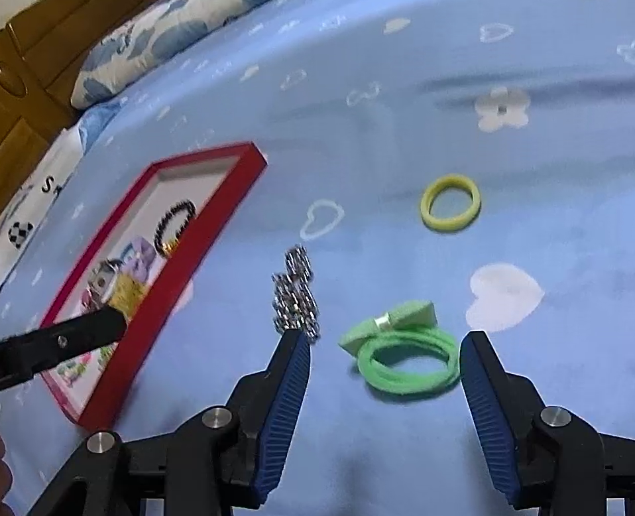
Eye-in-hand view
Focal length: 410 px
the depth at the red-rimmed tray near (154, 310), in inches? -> About 11.7 inches.
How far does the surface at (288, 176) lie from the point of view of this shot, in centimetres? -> The surface at (288, 176) sits about 34.2 centimetres away.
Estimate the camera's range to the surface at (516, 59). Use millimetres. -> That's 277 millimetres.
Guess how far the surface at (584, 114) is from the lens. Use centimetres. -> Close to 20.7 centimetres.
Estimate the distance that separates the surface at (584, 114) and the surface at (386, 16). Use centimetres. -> My estimate is 34.5 centimetres.
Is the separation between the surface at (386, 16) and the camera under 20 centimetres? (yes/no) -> no
